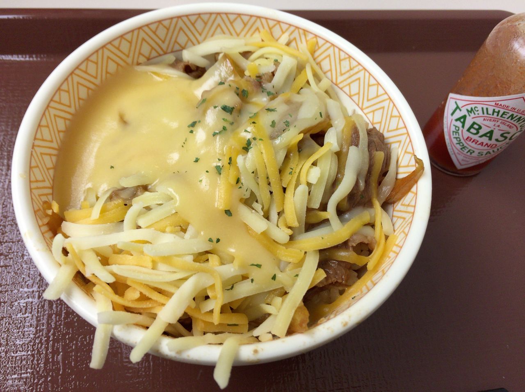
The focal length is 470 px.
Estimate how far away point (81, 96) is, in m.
0.187
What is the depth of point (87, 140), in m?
0.182
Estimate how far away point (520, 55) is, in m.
0.175
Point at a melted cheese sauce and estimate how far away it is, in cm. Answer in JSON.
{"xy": [160, 151], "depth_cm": 17.2}
